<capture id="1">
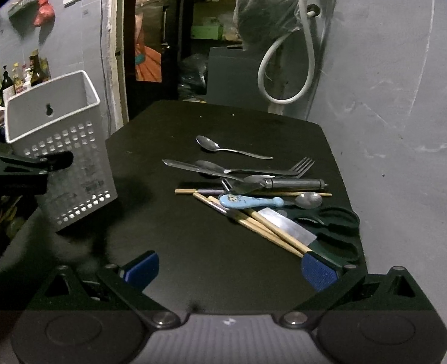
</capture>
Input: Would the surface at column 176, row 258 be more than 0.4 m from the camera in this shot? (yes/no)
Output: No.
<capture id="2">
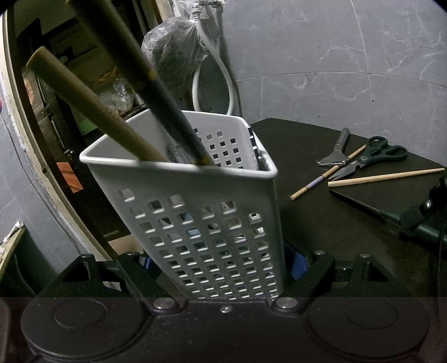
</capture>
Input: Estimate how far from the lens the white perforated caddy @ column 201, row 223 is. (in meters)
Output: 0.090
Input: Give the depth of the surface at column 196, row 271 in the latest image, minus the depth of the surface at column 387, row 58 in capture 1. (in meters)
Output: -0.113
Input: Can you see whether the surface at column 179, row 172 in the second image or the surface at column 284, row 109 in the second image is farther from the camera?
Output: surface at column 284, row 109 in the second image
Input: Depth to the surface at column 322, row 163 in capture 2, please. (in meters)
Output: 0.336
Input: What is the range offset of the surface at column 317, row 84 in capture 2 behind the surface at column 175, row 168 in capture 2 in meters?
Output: 0.355
